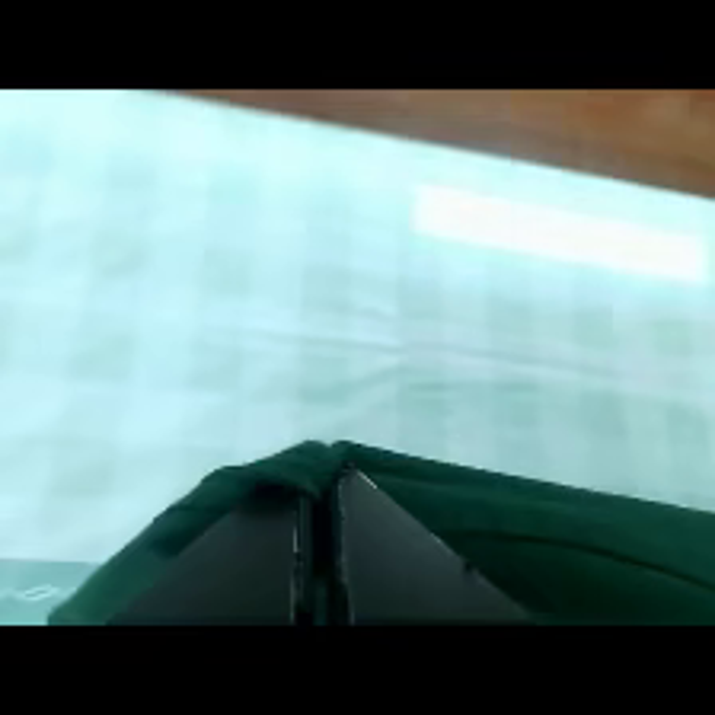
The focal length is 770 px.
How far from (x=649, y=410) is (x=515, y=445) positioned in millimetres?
128

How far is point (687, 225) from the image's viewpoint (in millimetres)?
696

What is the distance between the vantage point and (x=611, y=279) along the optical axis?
653 mm

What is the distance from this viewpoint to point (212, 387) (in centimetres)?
53.0

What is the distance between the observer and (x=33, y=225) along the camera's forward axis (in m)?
0.54

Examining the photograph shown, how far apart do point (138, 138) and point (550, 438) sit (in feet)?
1.28

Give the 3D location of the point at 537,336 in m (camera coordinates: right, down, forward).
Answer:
(0.165, -0.027, 0.620)

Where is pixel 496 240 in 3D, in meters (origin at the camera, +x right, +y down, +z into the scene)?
(0.135, -0.107, 0.636)

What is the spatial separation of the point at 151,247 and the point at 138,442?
0.15m

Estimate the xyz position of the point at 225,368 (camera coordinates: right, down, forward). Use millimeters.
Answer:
(-76, -1, 538)

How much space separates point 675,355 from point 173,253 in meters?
0.42

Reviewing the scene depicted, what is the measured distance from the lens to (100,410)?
1.655 feet

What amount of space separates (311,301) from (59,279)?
0.585 feet

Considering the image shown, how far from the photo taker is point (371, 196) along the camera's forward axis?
24.37 inches

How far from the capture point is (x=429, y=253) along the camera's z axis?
614 mm

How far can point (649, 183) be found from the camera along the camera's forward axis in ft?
2.31

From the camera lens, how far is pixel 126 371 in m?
0.52

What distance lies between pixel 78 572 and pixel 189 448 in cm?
10.3
